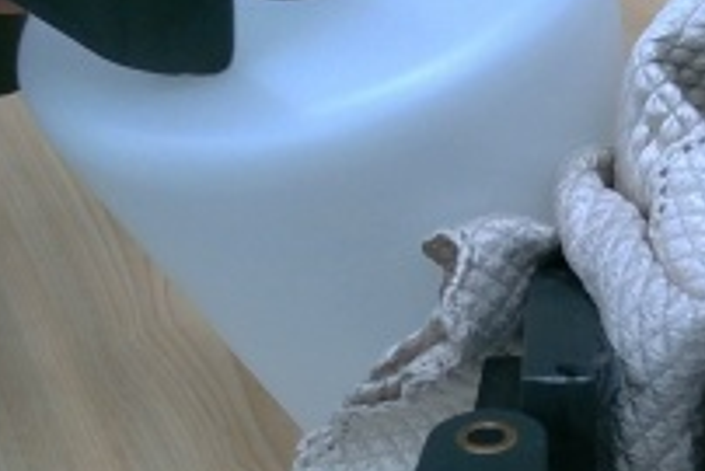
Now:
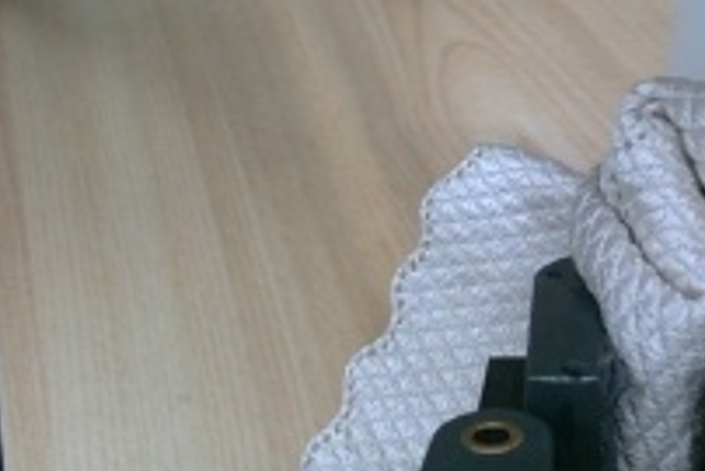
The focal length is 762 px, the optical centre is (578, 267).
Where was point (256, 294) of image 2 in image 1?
out of view
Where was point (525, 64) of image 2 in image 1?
hidden
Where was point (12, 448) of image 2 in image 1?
out of view
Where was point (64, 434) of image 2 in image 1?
out of view
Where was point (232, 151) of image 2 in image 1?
out of view
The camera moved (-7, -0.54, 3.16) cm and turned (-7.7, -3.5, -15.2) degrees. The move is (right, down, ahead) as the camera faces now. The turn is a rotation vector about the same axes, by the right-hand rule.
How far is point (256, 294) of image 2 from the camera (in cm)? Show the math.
In image 1: out of view, so can't triangulate
Estimated depth: about 17.5 cm
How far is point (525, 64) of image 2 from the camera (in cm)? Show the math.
In image 1: hidden, so can't triangulate
Estimated depth: about 21.2 cm
